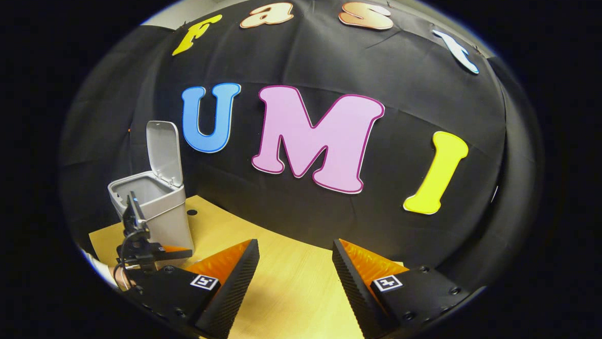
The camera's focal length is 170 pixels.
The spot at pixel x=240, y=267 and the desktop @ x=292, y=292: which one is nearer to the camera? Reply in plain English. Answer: Between the desktop @ x=292, y=292 and the spot at pixel x=240, y=267, the nearer to the camera turns out to be the spot at pixel x=240, y=267.
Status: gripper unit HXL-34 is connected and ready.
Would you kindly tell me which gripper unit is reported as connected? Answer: The connected gripper unit is HXL-34.
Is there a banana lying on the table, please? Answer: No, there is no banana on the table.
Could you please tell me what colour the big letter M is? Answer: Pink with a purple edge
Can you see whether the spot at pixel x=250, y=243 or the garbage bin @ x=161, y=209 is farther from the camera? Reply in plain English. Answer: Depth comparison of the spot at pixel x=250, y=243 and the garbage bin @ x=161, y=209: the farther is the garbage bin @ x=161, y=209.
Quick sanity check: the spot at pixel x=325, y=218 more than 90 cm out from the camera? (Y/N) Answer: N
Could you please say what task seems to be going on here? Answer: The gripper seems to be set up for a task at a table with an open bin, but its exact task isn't clear as it holds nothing.
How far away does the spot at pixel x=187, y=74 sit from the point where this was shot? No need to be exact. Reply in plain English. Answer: Relative to the camera, the spot at pixel x=187, y=74 sits at a depth of 45 cm.
